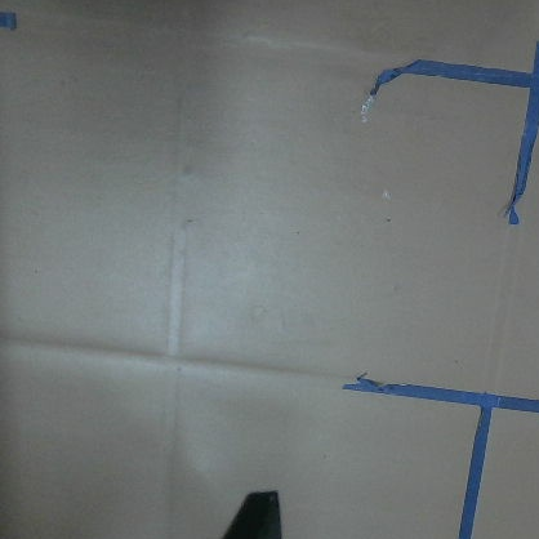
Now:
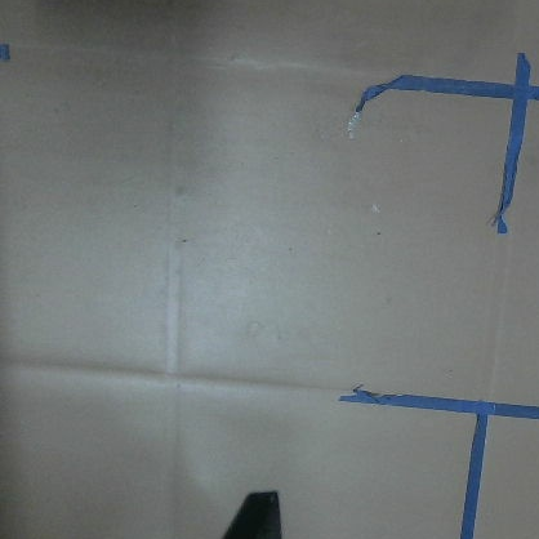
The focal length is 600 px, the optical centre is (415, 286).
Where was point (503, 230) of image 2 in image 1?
[515, 221]
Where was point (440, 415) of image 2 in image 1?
[444, 407]
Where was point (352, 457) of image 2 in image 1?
[353, 446]
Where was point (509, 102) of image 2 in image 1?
[526, 91]
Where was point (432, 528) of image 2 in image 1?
[431, 519]
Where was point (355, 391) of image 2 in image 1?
[358, 379]
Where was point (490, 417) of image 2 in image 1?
[494, 409]
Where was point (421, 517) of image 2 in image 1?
[420, 509]
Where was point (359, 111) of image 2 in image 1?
[373, 95]
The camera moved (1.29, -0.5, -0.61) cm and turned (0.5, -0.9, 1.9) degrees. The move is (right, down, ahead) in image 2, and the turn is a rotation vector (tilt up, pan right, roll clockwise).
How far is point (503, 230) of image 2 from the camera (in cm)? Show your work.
In image 1: (515, 221)
Lens distortion: small
With the camera's turn undone = (515, 221) rotated by (-0.5, 0.9, -1.9) degrees = (522, 223)
Parallax in x = 522 - 503 = 19 px
Pixels from centre = 522 - 415 = 107 px
Depth = (focal length * move right - pixels from centre * move ahead) / parallax = (600 * 1.29 - 107 * (-0.61)) / 19 = (774 - (-65.27)) / 19 = 839.27 / 19 = 44.2 cm
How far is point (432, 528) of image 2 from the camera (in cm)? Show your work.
In image 1: (431, 519)
Lens distortion: small
With the camera's turn undone = (431, 519) rotated by (-0.5, 0.9, -1.9) degrees = (448, 524)
Parallax in x = 448 - 432 = 16 px
Pixels from centre = 448 - 415 = 33 px
Depth = (focal length * move right - pixels from centre * move ahead) / parallax = (600 * 1.29 - 33 * (-0.61)) / 16 = (774 - (-20.13)) / 16 = 794.13 / 16 = 49.6 cm
